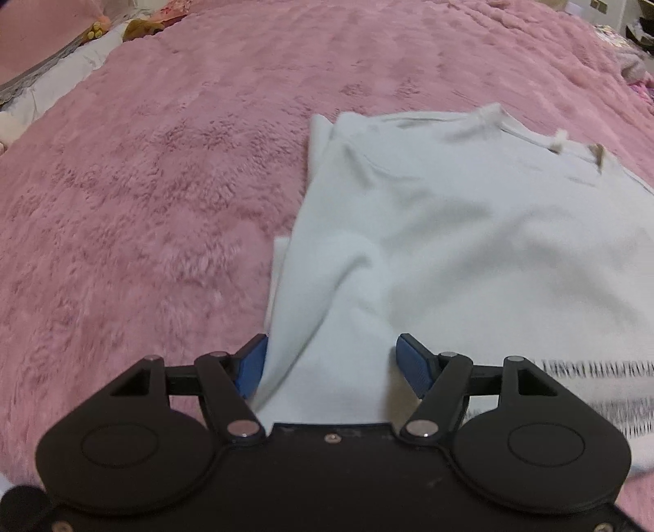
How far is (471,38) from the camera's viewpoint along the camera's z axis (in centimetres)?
47.9

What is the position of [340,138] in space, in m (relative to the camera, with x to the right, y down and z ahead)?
(0.006, -0.114, 0.250)

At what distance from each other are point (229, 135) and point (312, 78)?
158mm

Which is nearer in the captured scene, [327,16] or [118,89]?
[118,89]

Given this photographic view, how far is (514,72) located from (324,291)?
1.707 ft

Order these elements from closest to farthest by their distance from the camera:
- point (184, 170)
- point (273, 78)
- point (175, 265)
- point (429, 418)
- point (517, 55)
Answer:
point (429, 418)
point (175, 265)
point (184, 170)
point (273, 78)
point (517, 55)

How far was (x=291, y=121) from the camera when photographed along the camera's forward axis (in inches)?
11.88

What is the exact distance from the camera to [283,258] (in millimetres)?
209

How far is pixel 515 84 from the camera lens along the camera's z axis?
353mm

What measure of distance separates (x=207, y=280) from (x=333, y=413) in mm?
126

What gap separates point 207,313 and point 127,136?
32.2cm

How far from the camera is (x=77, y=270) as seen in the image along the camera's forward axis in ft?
0.712

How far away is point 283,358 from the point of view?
0.163m

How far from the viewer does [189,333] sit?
0.615ft

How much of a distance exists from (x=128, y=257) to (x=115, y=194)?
10.4 cm

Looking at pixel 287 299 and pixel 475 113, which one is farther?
pixel 475 113

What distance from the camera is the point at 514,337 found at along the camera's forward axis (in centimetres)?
16.5

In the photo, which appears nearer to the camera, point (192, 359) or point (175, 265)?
point (192, 359)

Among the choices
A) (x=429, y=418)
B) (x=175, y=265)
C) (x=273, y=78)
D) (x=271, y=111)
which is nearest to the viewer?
(x=429, y=418)

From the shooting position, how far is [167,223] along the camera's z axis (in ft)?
0.772

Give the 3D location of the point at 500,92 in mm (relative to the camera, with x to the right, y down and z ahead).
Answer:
(241, -255, 335)

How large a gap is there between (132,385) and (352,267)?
147 millimetres

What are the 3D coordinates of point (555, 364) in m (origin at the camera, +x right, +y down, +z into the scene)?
(0.140, 0.060, 0.148)
